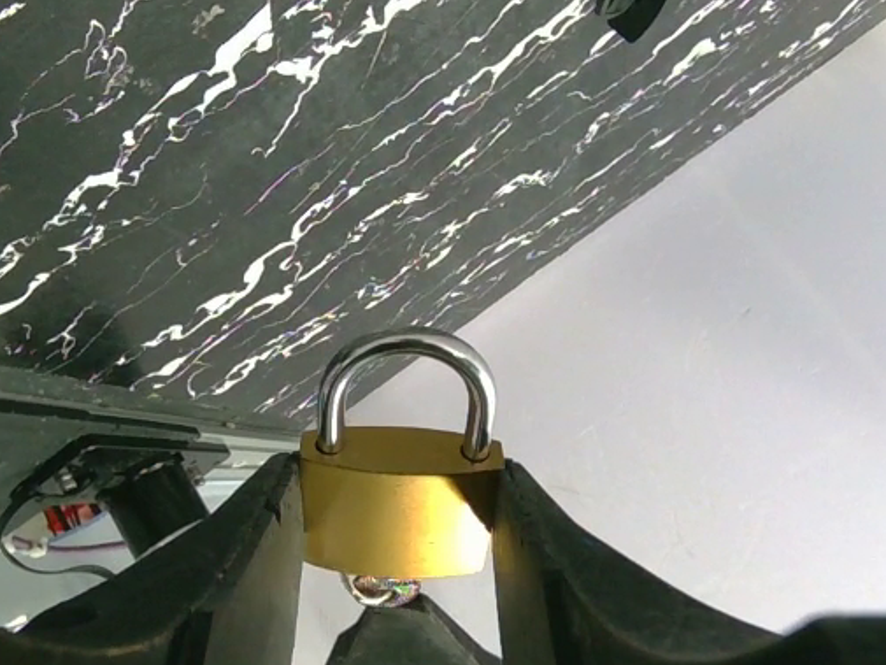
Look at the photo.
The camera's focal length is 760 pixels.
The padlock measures 3.8 centimetres across.
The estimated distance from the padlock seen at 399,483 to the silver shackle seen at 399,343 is 2.6 centimetres.
